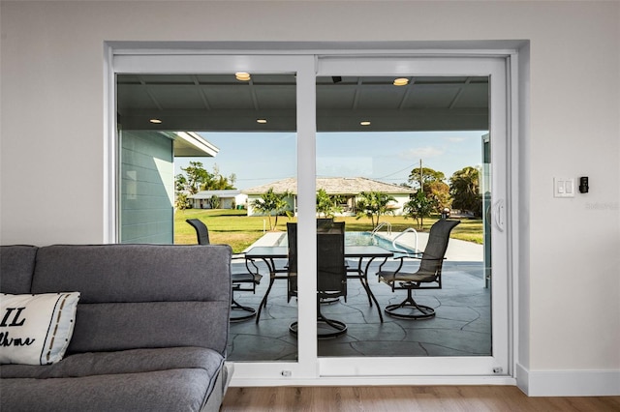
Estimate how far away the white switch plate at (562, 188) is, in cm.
265.4
